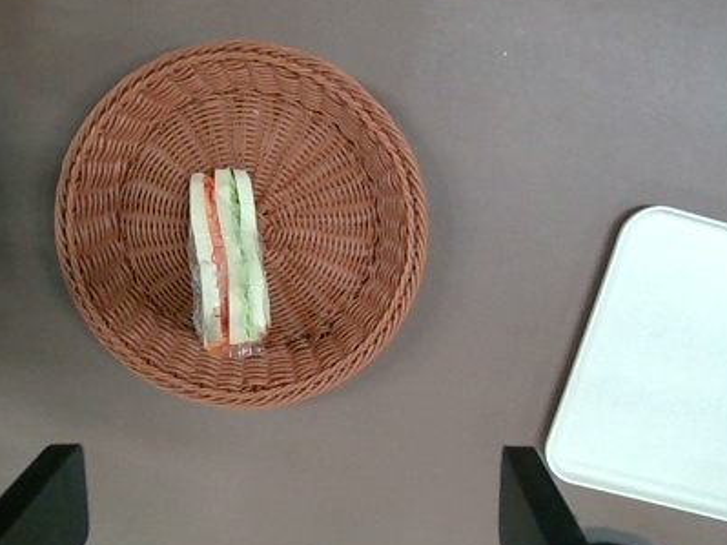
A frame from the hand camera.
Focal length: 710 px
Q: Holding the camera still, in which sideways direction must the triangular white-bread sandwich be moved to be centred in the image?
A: right
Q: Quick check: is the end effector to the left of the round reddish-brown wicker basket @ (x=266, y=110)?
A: no
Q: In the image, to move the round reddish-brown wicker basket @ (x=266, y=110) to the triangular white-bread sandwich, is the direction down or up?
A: down
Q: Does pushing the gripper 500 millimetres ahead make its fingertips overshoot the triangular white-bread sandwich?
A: yes
